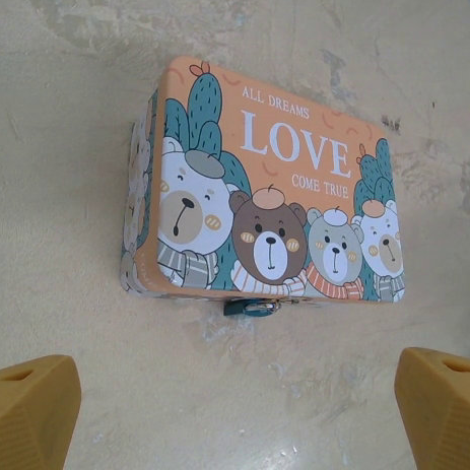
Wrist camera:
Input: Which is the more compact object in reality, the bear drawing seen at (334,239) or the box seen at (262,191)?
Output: bear drawing
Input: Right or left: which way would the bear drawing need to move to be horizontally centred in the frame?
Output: left
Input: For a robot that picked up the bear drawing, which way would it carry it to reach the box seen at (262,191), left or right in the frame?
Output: left
